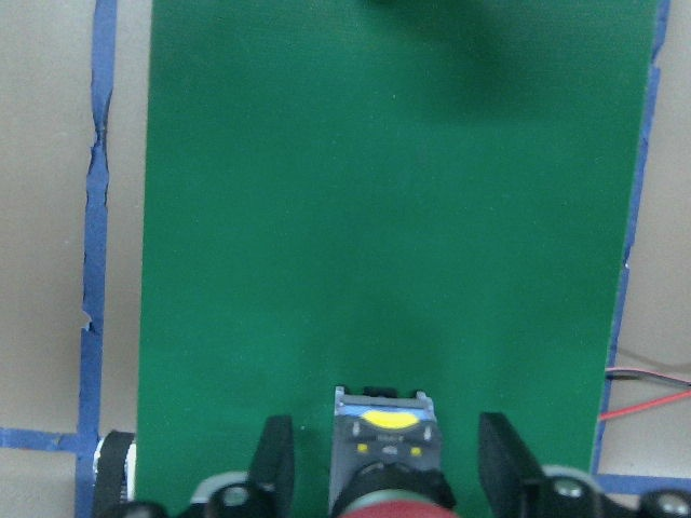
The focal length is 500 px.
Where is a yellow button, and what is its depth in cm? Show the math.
Pixel: (382, 420)
Edges: (363, 418), (416, 422)
Span in the image = √((416 − 363)² + (422 − 418)²) = 53 px
True span ≈ 1.5 cm
Depth = focal length × true span / span in the image = 500 × 1.5 / 53 = 14.2 cm
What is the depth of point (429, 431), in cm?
13.9
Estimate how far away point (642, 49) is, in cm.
15.1
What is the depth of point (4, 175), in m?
0.223
